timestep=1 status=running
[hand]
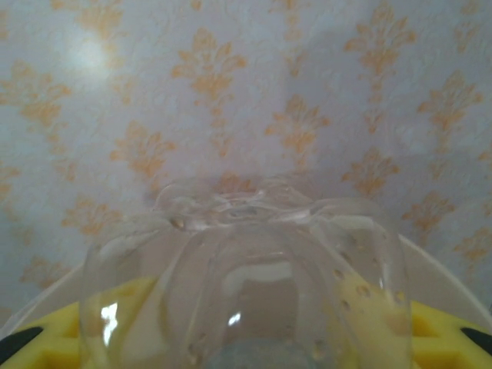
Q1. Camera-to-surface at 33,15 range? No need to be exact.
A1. ~8in

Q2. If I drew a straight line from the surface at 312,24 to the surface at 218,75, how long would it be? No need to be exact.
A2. ~3in

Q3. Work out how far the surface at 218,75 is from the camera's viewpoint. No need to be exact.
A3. ~10in

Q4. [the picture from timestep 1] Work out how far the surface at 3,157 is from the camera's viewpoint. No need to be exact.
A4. ~10in

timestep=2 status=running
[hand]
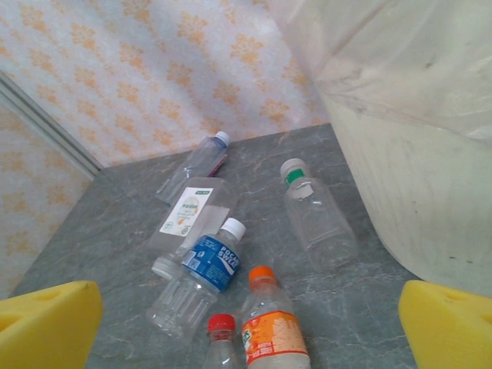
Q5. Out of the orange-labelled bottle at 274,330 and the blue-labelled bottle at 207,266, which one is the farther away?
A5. the blue-labelled bottle

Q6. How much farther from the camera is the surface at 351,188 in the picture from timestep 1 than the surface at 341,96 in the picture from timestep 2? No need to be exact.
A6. 6in

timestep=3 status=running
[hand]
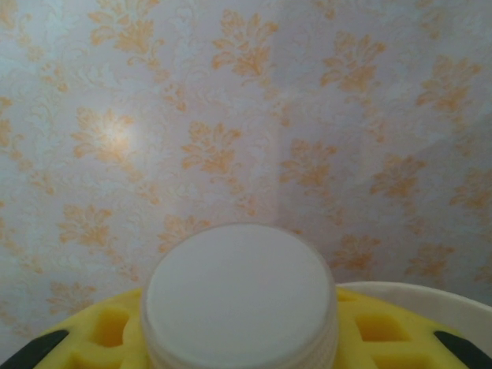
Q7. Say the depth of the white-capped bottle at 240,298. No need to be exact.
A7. ~2in

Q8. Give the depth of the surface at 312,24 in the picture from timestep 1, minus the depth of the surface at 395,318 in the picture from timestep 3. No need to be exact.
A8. 7in

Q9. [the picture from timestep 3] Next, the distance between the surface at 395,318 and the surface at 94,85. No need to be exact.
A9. ~10in

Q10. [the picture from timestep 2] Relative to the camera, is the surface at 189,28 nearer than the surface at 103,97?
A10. yes

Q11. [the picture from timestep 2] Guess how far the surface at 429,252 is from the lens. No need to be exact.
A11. ~10in

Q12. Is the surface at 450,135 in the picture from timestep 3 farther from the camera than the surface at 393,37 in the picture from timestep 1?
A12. yes

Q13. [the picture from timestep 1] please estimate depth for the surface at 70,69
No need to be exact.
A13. ~9in

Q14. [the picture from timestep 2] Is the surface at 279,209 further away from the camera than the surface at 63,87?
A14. no

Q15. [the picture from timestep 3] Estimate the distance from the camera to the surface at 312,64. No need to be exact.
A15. ~10in

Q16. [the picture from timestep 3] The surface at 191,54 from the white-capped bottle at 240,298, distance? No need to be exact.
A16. ~9in

